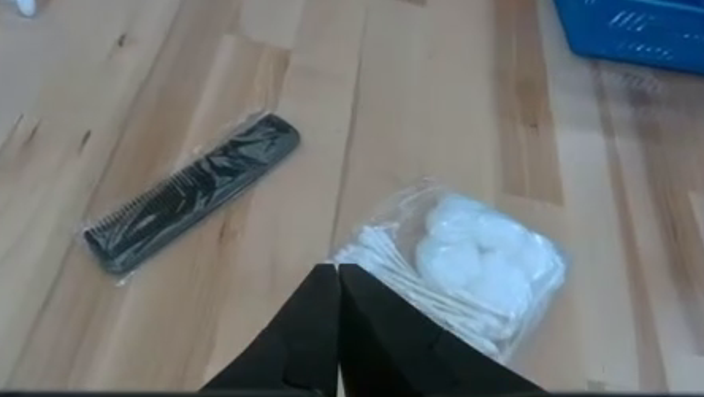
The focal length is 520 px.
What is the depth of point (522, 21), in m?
0.39
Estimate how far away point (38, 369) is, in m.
0.21
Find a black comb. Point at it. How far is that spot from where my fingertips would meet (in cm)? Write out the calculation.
Where the fingertips would meet: at (344, 289), depth ≈ 11.0 cm
Black comb: at (192, 194), depth ≈ 26.3 cm
Ahead = object depth - fingertip depth = 26.3 - 11.0 = 15.3 cm
Right of the fingertips ≈ -6.3 cm
Down from the fingertips ≈ -2.1 cm
Total distance = sqrt(ahead^2 + right^2 + down^2) = sqrt(15.3^2 + (-6.3)^2 + (-2.1)^2) = 16.7 cm
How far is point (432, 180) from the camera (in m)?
0.30
